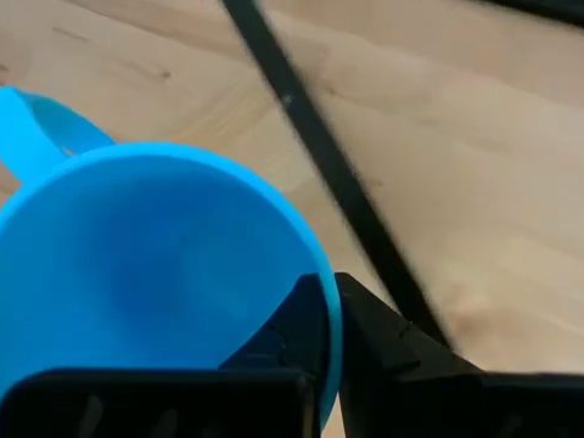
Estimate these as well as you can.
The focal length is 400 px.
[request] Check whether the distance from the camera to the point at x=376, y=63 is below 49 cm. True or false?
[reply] true
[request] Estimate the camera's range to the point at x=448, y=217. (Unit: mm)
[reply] 282 mm
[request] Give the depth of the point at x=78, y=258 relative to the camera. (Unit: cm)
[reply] 11 cm
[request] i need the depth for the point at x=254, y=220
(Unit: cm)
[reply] 13 cm
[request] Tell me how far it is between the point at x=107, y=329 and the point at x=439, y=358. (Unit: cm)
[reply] 10 cm
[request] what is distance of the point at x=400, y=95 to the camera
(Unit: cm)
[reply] 29 cm
